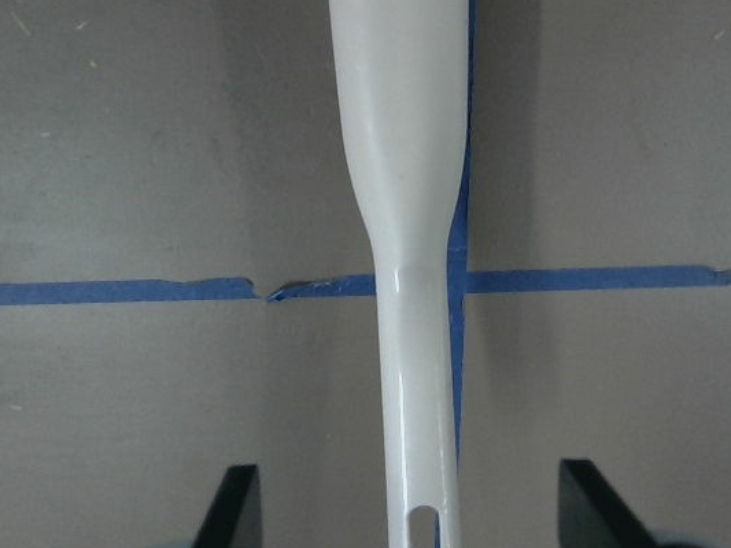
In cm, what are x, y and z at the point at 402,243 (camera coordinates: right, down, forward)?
(1.1, -1.0, 19.8)

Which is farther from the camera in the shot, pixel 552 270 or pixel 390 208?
pixel 552 270

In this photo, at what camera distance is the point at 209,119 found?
0.237 meters

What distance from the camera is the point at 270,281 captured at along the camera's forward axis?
10.37 inches

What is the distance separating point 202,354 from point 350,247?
0.082 m

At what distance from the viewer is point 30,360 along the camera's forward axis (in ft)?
0.911

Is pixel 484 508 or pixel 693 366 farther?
pixel 484 508

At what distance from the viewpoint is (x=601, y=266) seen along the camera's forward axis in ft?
0.859

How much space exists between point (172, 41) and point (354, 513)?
0.747ft

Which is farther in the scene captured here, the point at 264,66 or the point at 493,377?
the point at 493,377

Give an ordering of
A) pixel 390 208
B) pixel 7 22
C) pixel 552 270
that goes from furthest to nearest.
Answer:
pixel 552 270, pixel 7 22, pixel 390 208

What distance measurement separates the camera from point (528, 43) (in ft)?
0.740

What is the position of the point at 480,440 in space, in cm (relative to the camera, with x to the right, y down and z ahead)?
(5.3, 7.7, 29.6)

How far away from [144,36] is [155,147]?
0.040 m

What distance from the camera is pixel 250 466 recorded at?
0.301 m

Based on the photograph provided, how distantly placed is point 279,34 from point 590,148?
0.404ft

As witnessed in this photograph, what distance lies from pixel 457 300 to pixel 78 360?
166 millimetres

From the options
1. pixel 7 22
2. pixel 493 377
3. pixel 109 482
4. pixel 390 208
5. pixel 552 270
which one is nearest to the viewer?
pixel 390 208

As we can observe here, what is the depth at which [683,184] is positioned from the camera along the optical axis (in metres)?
0.248

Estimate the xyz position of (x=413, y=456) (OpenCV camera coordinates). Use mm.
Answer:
(15, 59, 205)

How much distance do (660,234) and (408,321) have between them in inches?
4.82

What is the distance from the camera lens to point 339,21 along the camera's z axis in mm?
178

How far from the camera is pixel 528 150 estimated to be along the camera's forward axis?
242mm
